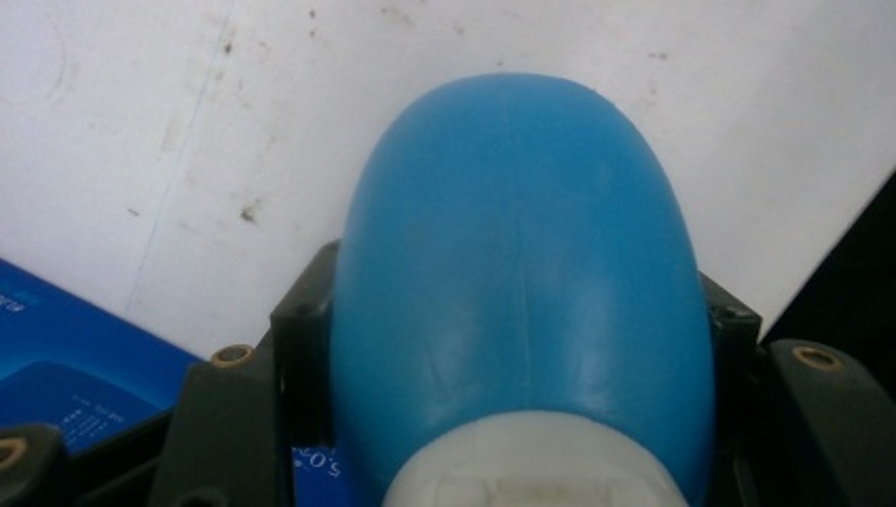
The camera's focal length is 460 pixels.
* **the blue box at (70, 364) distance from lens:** 20.1 cm
